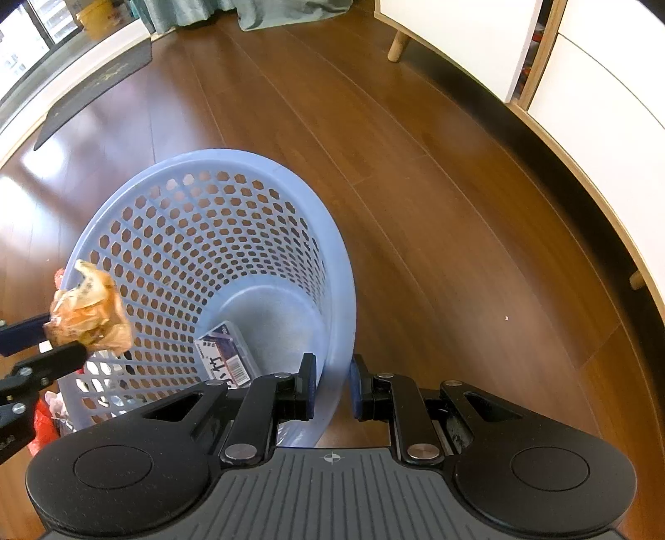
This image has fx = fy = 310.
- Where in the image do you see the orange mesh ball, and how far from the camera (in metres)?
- Can't see any orange mesh ball
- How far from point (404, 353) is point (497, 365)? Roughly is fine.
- About 0.12 metres
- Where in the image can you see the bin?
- (333, 266)
